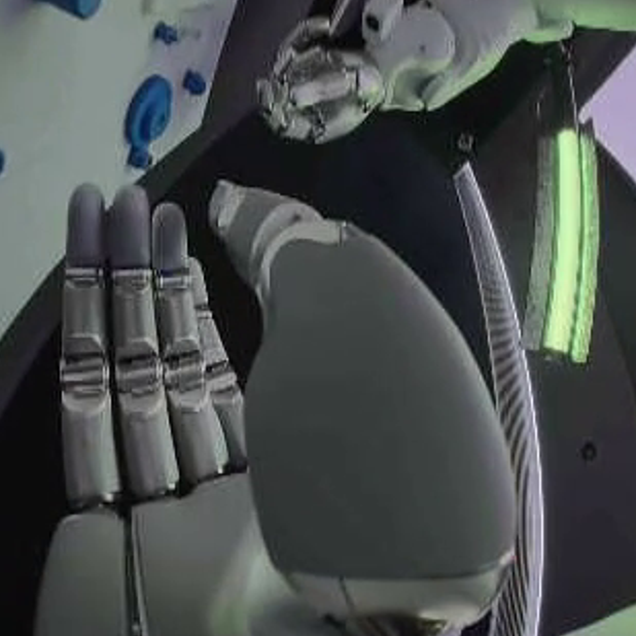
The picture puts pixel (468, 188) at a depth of 2.243 metres.
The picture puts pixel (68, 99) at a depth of 0.108 metres.
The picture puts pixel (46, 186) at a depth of 0.126 metres.
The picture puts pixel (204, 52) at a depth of 0.248 metres.
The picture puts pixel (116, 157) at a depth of 0.201 metres.
